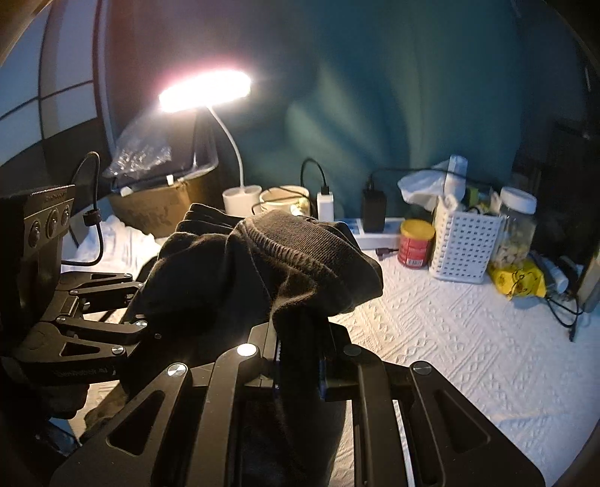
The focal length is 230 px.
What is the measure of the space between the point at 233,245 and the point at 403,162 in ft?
1.04

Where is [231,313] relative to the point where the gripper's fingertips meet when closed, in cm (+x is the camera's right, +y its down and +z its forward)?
(-4.2, 0.6, 0.7)

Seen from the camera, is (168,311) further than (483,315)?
No

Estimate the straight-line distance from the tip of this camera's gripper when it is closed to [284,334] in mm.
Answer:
41

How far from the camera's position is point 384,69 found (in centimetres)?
23.4

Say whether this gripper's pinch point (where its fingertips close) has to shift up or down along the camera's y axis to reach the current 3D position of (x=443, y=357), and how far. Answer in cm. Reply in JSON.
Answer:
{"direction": "down", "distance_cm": 9.1}

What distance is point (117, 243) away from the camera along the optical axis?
40.2 centimetres

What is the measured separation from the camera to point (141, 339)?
10.4cm

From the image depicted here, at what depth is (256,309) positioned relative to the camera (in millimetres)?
122

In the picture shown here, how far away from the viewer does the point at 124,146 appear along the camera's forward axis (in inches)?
13.82

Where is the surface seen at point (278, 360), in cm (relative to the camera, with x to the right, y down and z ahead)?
(-0.6, 4.0, 7.4)

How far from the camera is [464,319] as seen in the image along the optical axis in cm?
23.4

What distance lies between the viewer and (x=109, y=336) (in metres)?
0.09

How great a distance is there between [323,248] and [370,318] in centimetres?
21.3

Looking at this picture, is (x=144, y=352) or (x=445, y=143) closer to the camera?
(x=144, y=352)

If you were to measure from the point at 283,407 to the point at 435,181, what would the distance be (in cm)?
34.4

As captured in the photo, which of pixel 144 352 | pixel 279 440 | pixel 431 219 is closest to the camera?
pixel 279 440

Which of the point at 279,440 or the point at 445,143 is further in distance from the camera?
the point at 445,143

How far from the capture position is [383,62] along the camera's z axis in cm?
22.7

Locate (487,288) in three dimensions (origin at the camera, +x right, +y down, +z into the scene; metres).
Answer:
(0.295, 0.067, 0.263)

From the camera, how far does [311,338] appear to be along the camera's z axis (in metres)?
0.09

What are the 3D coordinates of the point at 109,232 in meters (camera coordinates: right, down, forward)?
(-0.426, -0.028, 0.401)

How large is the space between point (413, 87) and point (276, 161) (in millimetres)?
300

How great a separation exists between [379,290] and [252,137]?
1.384ft

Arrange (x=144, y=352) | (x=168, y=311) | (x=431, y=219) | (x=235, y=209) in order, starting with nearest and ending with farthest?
(x=144, y=352) < (x=168, y=311) < (x=431, y=219) < (x=235, y=209)

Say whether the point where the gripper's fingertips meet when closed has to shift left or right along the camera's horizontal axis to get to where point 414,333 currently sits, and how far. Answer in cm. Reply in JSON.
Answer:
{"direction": "right", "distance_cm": 14.1}

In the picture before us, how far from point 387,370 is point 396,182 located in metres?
0.34
